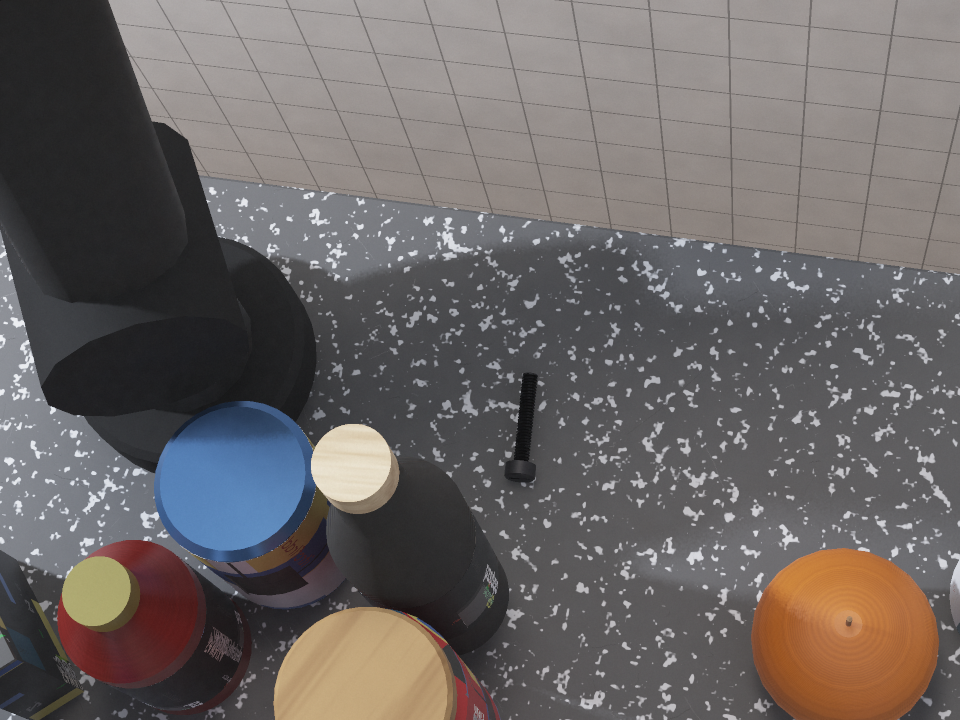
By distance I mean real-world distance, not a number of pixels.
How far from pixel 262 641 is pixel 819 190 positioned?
492 mm

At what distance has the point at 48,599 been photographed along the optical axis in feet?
2.973

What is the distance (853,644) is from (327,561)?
0.803 feet

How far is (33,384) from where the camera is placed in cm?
94.7

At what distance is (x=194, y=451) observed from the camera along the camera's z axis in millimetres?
803

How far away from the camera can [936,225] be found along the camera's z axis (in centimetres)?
117.3

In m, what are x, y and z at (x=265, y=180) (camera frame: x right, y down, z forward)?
(-0.158, -0.132, 1.331)

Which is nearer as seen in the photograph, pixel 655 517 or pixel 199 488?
pixel 199 488

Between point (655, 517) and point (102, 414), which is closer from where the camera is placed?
point (102, 414)

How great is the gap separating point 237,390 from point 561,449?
0.534ft

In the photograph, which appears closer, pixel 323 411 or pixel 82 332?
pixel 82 332

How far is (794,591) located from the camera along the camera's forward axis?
2.585 feet

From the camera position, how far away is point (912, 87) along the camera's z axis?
1.009 metres

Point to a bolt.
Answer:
(520, 461)

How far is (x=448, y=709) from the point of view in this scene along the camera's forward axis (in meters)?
0.716

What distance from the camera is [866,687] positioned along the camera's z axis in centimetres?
77.0

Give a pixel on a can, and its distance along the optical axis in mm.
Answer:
(248, 503), 792 mm

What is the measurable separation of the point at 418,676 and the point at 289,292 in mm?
256

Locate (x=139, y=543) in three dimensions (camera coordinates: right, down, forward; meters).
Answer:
(-0.152, 0.082, 0.807)
